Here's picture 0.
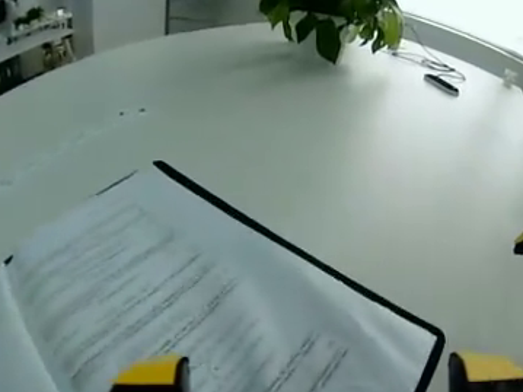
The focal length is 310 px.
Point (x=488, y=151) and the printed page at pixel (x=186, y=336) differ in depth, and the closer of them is the printed page at pixel (x=186, y=336).
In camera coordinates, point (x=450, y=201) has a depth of twenty-nine centimetres.
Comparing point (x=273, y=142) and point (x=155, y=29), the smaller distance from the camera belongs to point (x=273, y=142).
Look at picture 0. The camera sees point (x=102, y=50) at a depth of two hundred sixteen centimetres.
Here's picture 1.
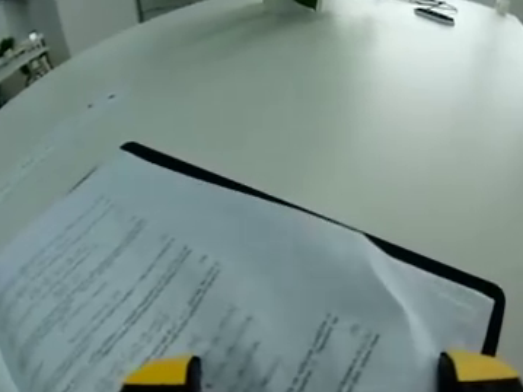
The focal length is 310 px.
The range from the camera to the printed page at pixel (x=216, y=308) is fourteen centimetres.
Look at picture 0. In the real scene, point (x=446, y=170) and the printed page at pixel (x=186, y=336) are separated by thirty-six centimetres, point to point.
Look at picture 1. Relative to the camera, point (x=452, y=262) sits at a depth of fourteen centimetres.
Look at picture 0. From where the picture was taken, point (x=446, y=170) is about thirty-five centimetres away.
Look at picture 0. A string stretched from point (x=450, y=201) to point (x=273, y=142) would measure twenty-two centimetres.
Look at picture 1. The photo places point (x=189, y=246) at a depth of seventeen centimetres.
